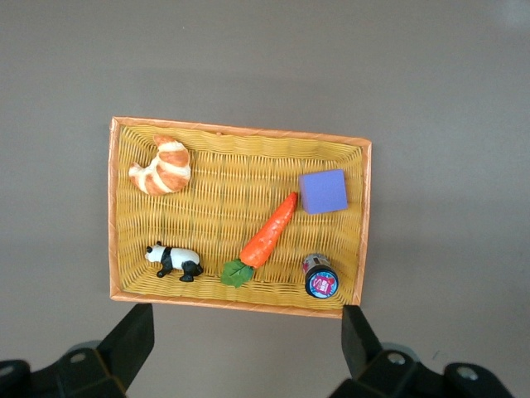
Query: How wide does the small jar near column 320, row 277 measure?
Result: About 45 mm.
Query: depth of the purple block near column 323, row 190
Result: About 483 mm.
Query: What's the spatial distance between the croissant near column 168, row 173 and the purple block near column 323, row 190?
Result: About 238 mm.
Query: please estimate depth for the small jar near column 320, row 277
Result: About 473 mm.
